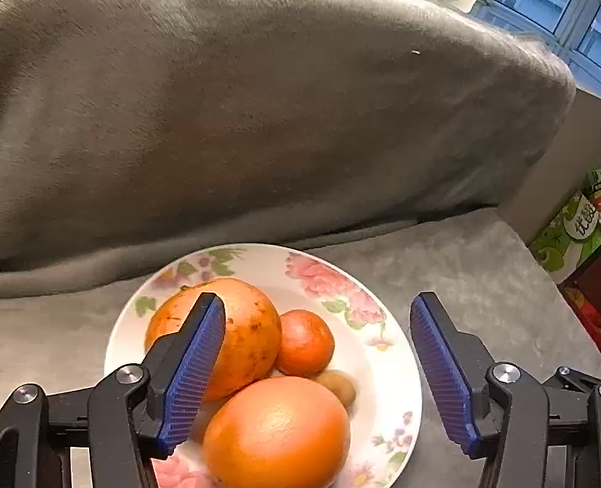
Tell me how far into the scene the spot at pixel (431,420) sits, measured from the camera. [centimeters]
I'd say 23.0 cm.
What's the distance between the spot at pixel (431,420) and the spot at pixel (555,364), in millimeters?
I get 159 mm.
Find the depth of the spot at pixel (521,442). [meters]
Somewhere near 0.056 m.
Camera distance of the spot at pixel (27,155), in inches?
It's 5.7 in away.
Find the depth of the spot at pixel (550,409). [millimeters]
68 mm, roughly.
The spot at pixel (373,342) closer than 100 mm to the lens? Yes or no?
no
